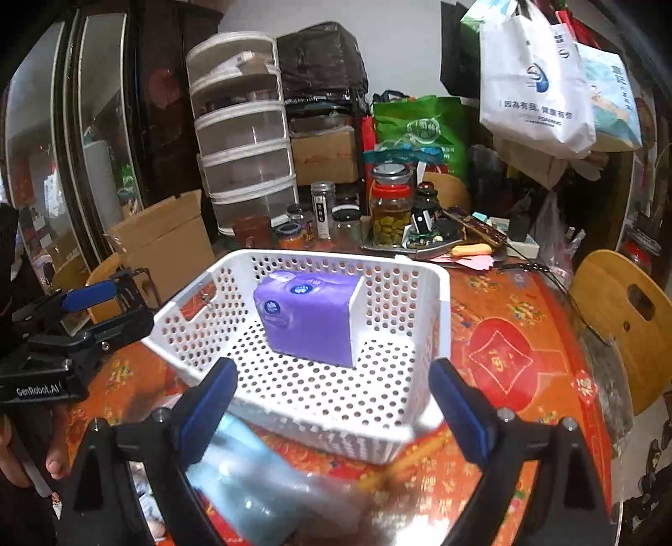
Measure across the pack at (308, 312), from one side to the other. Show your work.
Physical size ~ 11.1 cm
Opposite edges: (303, 359), (313, 272)
Size in pixels = sqrt((313 - 303)**2 + (359 - 272)**2) = 88 px
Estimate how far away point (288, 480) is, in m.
0.180
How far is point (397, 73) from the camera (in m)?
0.899
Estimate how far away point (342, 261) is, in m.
0.324
